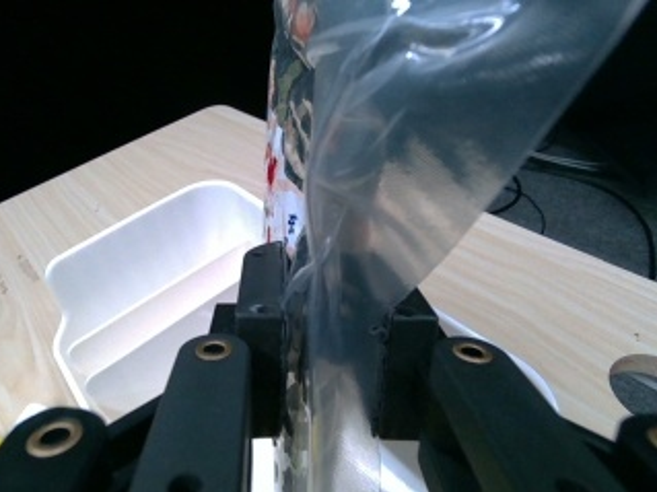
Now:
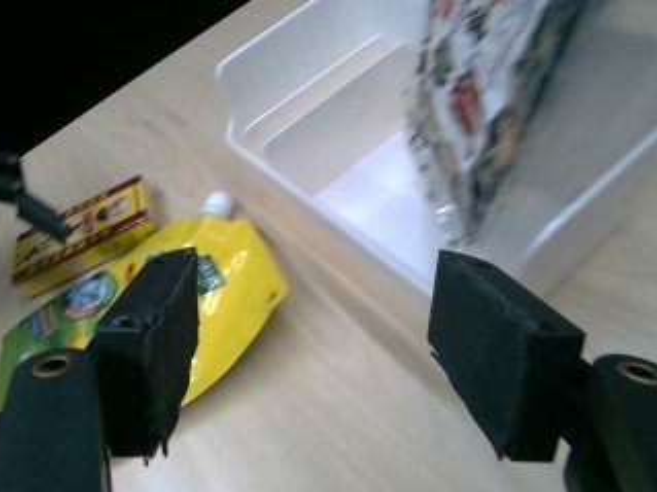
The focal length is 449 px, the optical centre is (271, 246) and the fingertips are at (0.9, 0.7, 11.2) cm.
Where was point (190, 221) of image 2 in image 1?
out of view
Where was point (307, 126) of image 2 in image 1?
[143, 357]
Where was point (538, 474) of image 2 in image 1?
out of view
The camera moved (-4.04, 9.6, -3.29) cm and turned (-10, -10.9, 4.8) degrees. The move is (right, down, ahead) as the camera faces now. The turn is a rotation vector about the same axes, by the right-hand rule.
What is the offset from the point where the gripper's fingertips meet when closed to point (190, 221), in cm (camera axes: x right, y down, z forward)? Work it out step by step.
In image 1: out of view, so can't triangulate
Depth by eye ≈ 34.4 cm
Right of the camera = (x − centre x) × depth ÷ focal length = (190 − 271) × 34.4 ÷ 449 = -6.2 cm
Down from the camera = (y − centre y) × depth ÷ focal length = (221 − 246) × 34.4 ÷ 449 = -1.9 cm
From the fingertips = (right, down, depth) − fingertips = (-6.2, -1.9, 34.4) − (0.9, 0.7, 11.2) = (-7.1, -2.6, 23.2) cm
Would the fingertips close on that exact spot? no
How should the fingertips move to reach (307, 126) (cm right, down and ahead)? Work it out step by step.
In image 1: (143, 357)
Lens distortion: small
With the camera's turn undone = (143, 357) rotated by (10, 10.9, -4.8) degrees = (240, 280)
Shift in y = 280 − 126 = 154 px
Pixels from centre = 280 − 246 = 34 px
Depth = (focal length × move down − pixels from centre × move ahead) ÷ shift = (449 × 9.6 − 34 × (-3.29)) ÷ 154 = (4310.4 − (-111.86)) ÷ 154 = 4422.26 ÷ 154 = 28.7 cm
Right of the camera = (x − centre x) × depth ÷ focal length = (307 − 271) × 28.7 ÷ 449 = 2.3 cm
Down from the camera = (y − centre y) × depth ÷ focal length = (126 − 246) × 28.7 ÷ 449 = -7.7 cm
From the fingertips = (right, down, depth) − fingertips = (2.3, -7.7, 28.7) − (0.9, 0.7, 11.2) = (1.4, -8.4, 17.5) cm
Would the fingertips close on that exact spot? no
